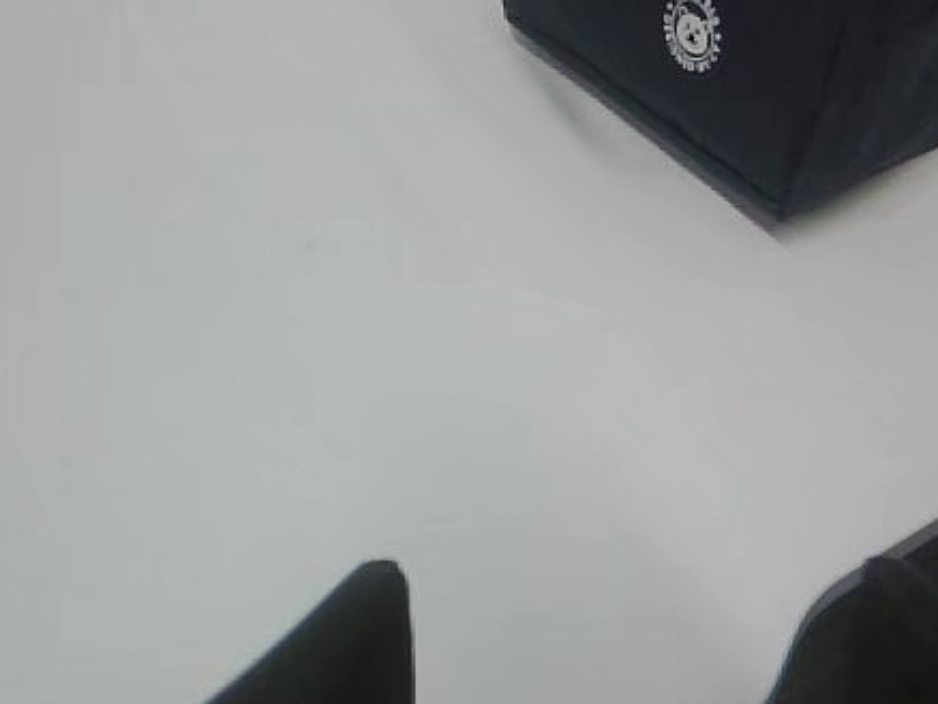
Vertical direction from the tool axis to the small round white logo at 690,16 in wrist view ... up
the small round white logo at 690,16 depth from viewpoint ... 41 cm
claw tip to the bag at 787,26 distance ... 30 cm
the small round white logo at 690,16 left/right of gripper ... right
